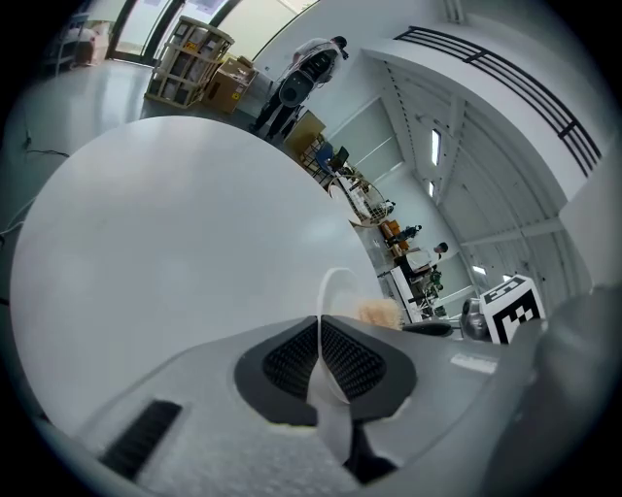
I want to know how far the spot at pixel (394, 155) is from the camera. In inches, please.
195.7 in
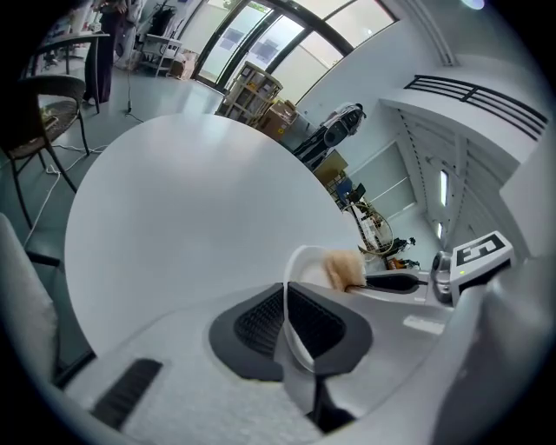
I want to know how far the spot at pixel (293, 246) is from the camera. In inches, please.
7.2 in
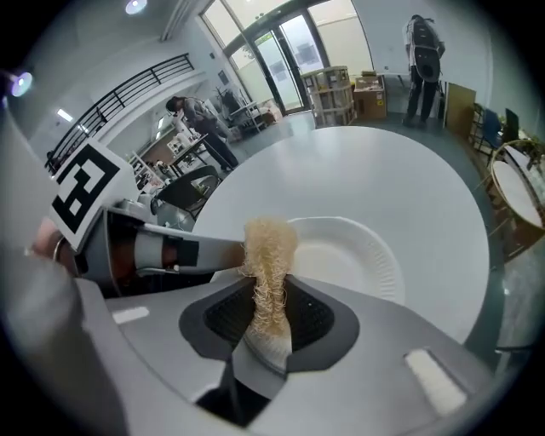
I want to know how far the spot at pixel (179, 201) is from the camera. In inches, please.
35.9 in
